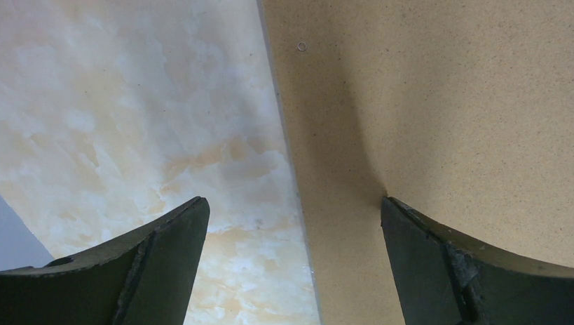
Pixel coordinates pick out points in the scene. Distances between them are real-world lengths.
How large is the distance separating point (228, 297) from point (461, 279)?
0.546 ft

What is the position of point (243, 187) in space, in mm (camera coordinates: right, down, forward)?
(-23, 13, 163)

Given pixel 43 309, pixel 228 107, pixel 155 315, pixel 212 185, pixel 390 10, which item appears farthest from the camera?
pixel 212 185

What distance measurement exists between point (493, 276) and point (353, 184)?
8.8cm

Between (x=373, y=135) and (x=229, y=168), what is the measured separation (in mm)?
74

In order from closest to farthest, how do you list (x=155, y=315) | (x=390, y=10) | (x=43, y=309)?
(x=43, y=309) → (x=155, y=315) → (x=390, y=10)

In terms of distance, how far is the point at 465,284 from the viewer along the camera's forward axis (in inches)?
2.96

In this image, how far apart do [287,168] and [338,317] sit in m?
0.111

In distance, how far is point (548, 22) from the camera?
0.107 meters

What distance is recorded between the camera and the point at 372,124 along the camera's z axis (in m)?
0.135

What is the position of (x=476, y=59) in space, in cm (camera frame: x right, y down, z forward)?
(7.4, -4.0, 11.6)

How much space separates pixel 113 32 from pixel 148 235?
0.099 m

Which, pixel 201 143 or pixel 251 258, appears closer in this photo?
pixel 201 143

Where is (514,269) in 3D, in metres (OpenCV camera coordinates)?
(0.047, 0.022, 0.061)

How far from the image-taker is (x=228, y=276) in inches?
7.73

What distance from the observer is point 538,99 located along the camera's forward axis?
0.118m

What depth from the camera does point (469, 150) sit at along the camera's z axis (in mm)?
132

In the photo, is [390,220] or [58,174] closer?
[390,220]

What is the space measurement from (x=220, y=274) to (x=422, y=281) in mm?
135

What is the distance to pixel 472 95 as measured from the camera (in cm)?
12.2

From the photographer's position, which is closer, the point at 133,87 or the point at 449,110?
the point at 449,110

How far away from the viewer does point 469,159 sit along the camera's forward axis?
13.4 centimetres

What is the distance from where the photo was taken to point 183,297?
4.61 inches
